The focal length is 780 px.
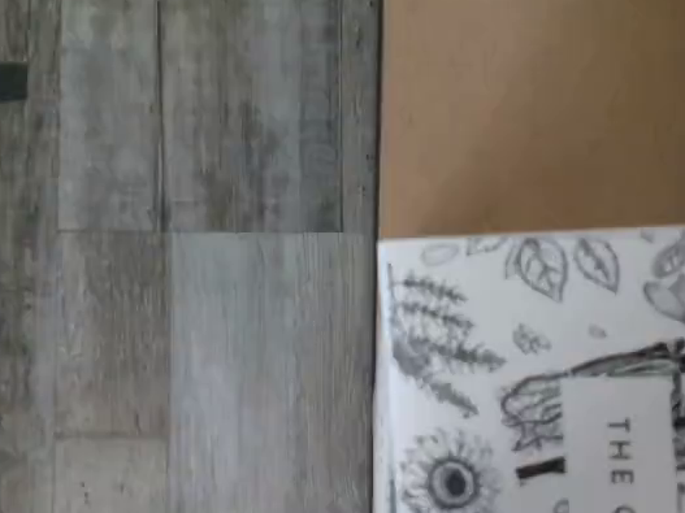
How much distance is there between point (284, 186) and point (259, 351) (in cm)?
8.0

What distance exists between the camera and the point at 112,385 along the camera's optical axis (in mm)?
374

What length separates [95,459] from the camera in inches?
14.66

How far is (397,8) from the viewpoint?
30.4cm

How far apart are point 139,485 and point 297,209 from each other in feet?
0.488

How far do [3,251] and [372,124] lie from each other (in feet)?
0.607

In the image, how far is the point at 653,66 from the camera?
298 mm

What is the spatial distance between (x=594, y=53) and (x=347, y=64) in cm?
12.3

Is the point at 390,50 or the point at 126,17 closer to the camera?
the point at 390,50

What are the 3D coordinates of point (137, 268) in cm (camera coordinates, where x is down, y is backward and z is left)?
(0.6, -37.6, 9.7)

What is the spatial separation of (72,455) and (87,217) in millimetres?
112

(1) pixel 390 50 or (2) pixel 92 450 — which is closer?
(1) pixel 390 50

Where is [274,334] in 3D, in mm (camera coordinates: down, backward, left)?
(37, -373, 32)

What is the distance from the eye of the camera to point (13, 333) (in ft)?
1.234

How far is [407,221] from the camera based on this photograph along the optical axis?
0.300m

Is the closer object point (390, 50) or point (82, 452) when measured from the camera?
point (390, 50)

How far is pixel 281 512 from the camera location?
0.369 metres

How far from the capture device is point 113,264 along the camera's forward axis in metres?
0.376

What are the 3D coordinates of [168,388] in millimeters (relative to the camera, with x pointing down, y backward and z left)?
(63, -373, 82)

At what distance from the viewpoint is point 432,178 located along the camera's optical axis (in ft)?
0.986
